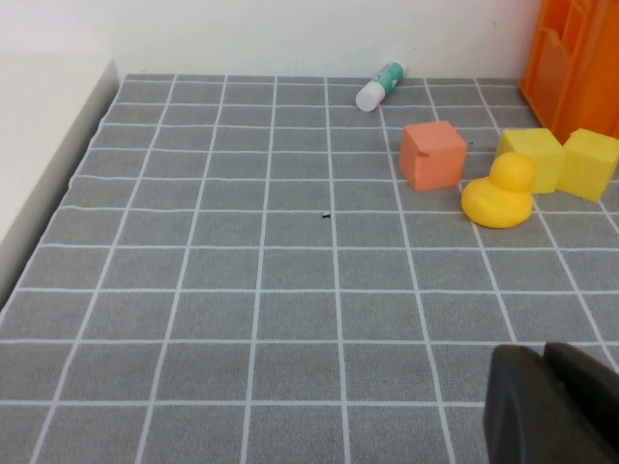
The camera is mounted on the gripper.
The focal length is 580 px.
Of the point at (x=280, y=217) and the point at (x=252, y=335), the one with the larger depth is the point at (x=280, y=217).
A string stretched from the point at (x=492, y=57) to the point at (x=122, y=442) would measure 19.9 in.
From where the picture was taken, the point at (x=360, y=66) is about 24.3 in away.
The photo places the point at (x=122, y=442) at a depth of 11.6 in.
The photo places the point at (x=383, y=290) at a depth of 14.9 in.
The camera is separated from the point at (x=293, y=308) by 14.4 in.
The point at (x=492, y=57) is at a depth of 23.7 in.
